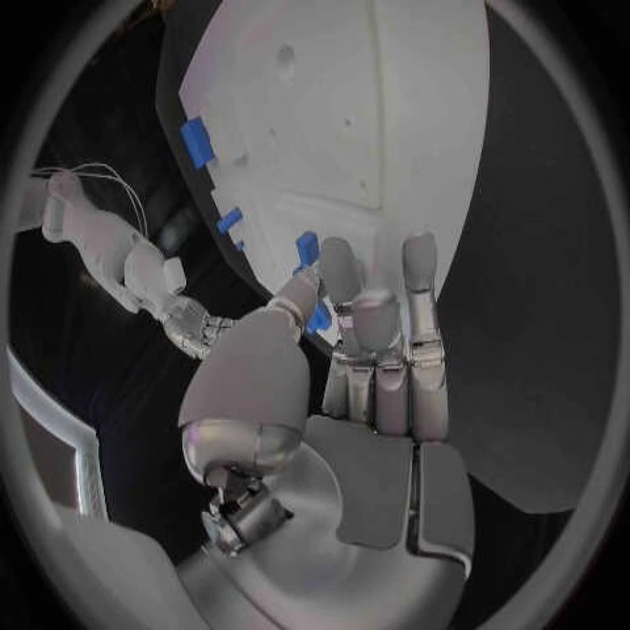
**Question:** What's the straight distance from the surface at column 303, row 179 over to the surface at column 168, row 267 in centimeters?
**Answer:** That's roughly 27.3 centimetres.

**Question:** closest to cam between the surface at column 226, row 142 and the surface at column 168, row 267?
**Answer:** The surface at column 226, row 142 is in front.

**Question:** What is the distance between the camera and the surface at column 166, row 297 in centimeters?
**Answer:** Around 25.5 centimetres.

